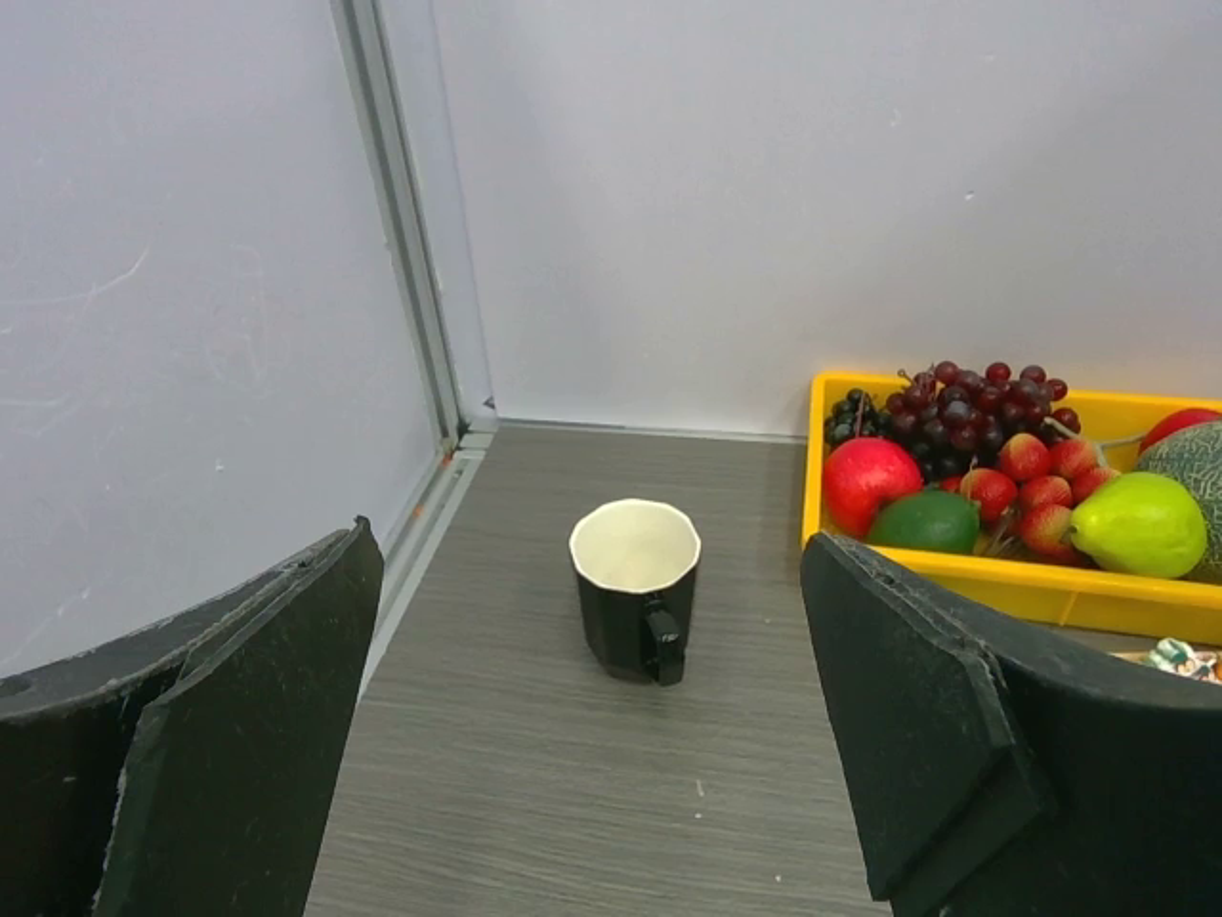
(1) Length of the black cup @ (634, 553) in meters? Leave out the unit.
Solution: 0.120
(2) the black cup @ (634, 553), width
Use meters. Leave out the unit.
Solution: 0.070
